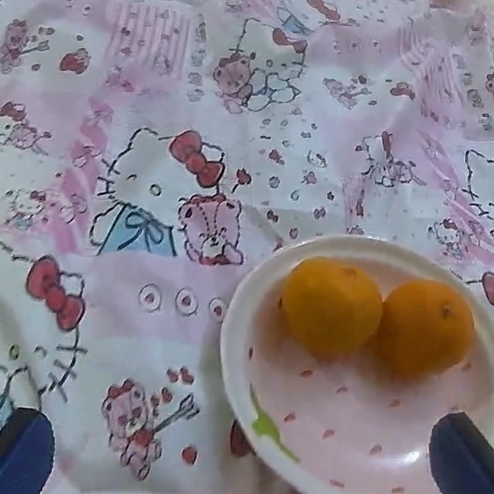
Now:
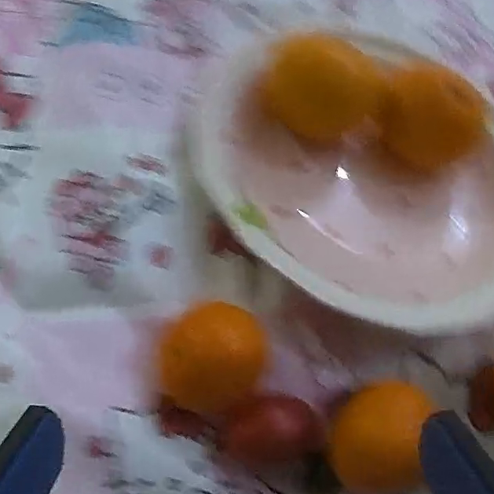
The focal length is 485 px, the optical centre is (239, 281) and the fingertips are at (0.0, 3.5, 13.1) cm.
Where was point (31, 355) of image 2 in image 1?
out of view
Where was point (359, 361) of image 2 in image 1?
out of view
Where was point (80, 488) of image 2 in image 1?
out of view
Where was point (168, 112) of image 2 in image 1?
[198, 324]
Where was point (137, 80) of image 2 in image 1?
[172, 292]
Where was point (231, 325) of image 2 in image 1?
out of view
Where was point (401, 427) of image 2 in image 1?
out of view
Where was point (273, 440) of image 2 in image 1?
out of view
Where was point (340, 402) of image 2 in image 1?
out of view
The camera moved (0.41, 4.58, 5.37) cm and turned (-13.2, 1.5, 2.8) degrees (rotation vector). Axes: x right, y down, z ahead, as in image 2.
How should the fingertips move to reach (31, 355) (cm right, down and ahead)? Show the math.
In image 1: out of view, so can't triangulate
Depth ≈ 17.4 cm
Right of the camera ≈ -8.1 cm
Down from the camera ≈ 2.9 cm
From the fingertips = (right, down, depth) − fingertips = (-8.1, 2.9, 17.4) − (0.0, 3.5, 13.1) = (-8.1, -0.6, 4.3) cm
Would the fingertips close on that exact spot? no
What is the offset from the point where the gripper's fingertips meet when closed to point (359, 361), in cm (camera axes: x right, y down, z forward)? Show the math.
In image 1: out of view, so can't triangulate
Depth ≈ 21.2 cm
Right of the camera ≈ 5.4 cm
Down from the camera ≈ 3.6 cm
From the fingertips = (right, down, depth) − fingertips = (5.4, 3.6, 21.2) − (0.0, 3.5, 13.1) = (5.4, 0.1, 8.1) cm
Would the fingertips close on that exact spot? no
